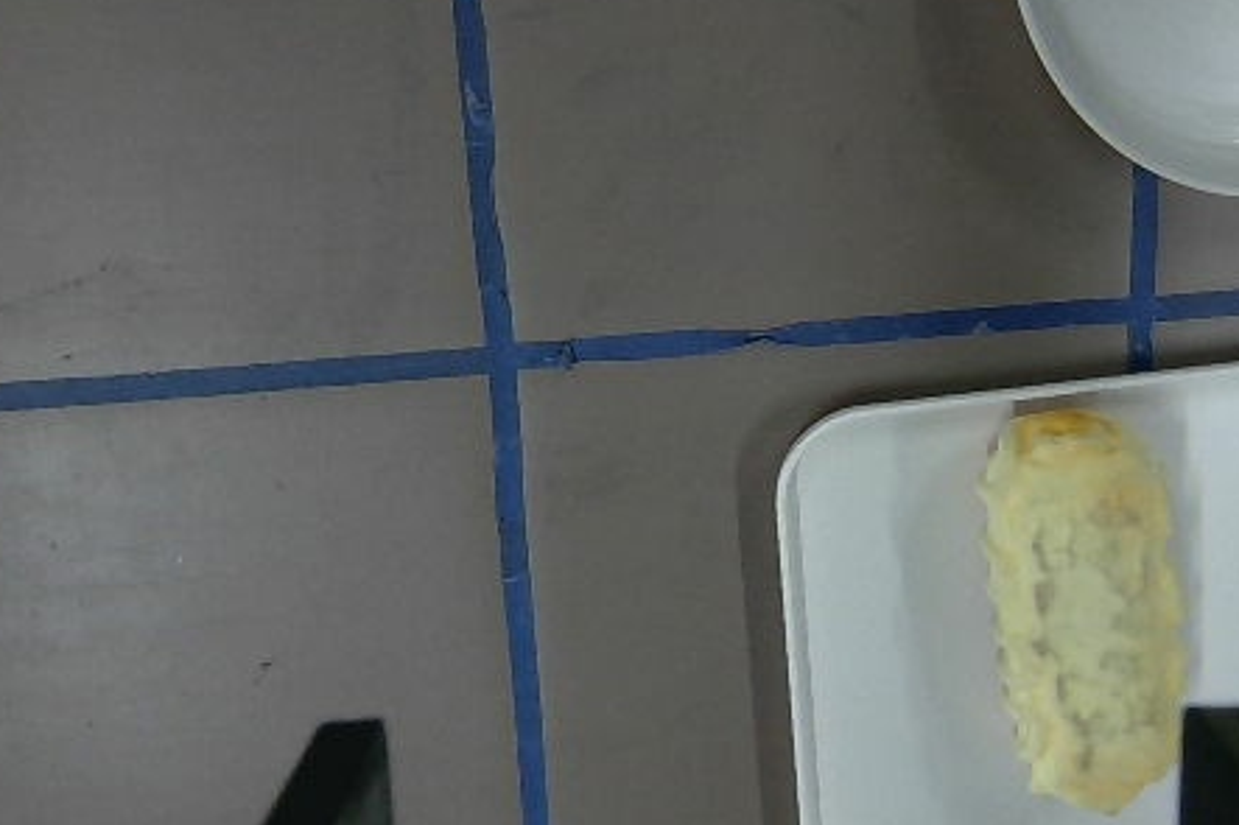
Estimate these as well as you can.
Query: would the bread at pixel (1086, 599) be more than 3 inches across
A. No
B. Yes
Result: A. No
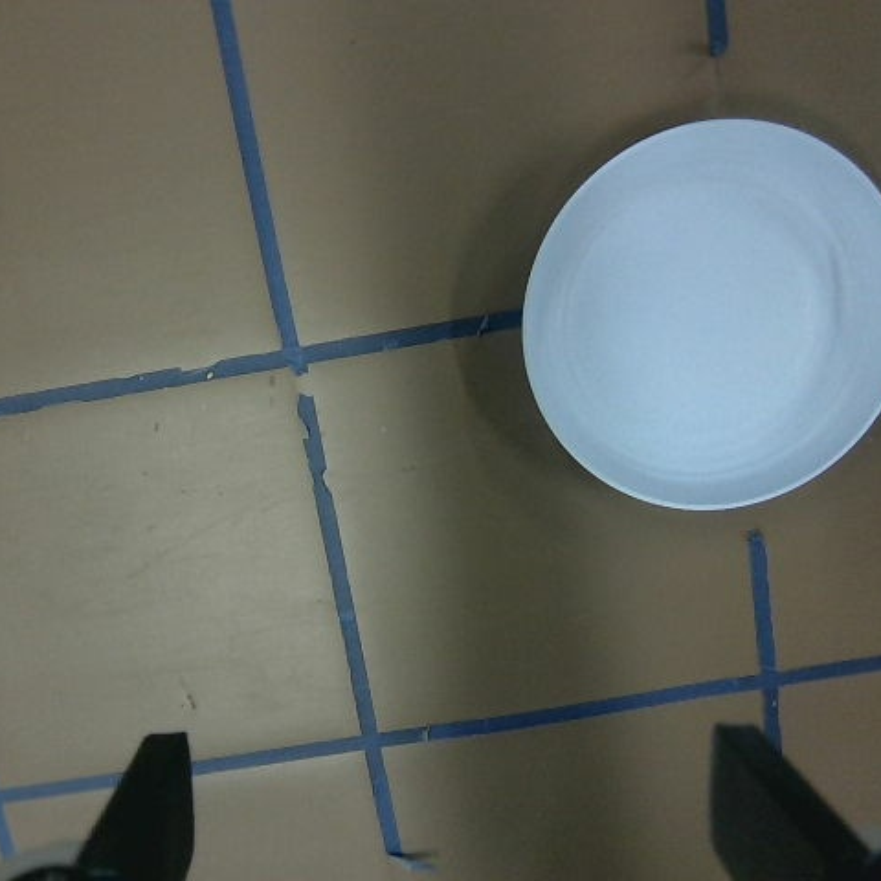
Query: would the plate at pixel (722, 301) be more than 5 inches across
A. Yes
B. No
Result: A. Yes
